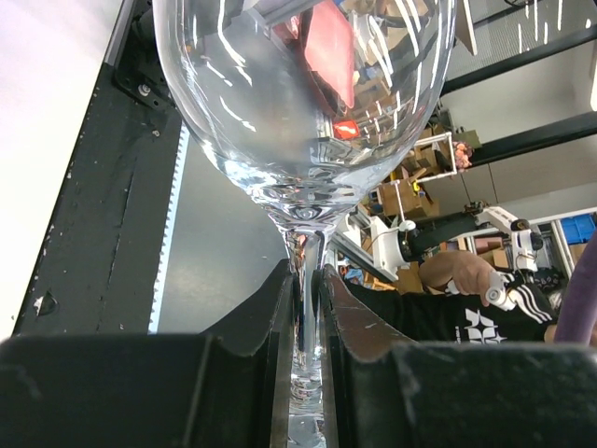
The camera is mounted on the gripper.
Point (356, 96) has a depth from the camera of 101 millimeters.
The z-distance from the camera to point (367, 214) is 1058 millimeters.
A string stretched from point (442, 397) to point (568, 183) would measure 4943 millimeters.
